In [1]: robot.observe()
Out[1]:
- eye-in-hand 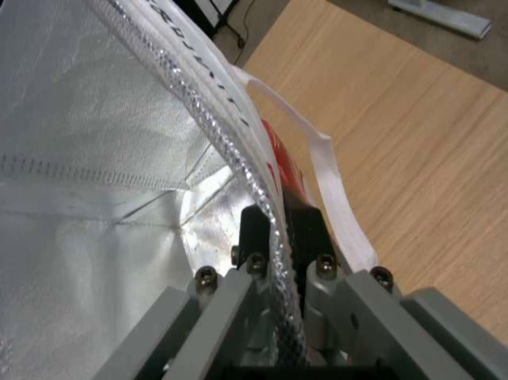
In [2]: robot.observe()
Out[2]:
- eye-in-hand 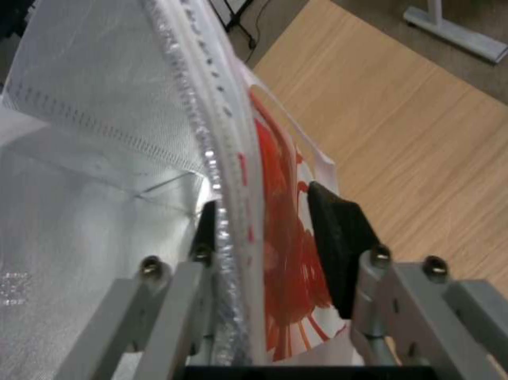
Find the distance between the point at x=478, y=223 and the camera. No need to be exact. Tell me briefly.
Estimated at 26 centimeters.
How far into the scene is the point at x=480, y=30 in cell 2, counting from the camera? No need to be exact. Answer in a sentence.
I'd say 105 centimeters.
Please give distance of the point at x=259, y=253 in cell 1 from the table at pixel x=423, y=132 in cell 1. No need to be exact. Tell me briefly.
Somewhere around 32 centimeters.
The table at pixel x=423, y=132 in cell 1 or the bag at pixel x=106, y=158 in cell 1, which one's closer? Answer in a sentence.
The nearer one is the bag.
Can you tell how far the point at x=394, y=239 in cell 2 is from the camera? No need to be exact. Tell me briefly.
About 31 centimeters from the camera.
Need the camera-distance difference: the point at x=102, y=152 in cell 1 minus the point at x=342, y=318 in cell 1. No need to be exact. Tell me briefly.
by 12 centimeters
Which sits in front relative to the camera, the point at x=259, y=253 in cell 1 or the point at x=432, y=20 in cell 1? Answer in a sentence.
The point at x=259, y=253 in cell 1 sits closer.
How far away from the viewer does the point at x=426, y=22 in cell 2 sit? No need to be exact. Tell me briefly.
Looks like 121 centimeters.
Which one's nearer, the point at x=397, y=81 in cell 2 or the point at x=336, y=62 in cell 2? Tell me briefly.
Closer: the point at x=397, y=81 in cell 2
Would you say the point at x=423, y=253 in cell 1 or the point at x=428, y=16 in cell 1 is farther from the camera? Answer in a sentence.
The point at x=428, y=16 in cell 1 is the farther one.
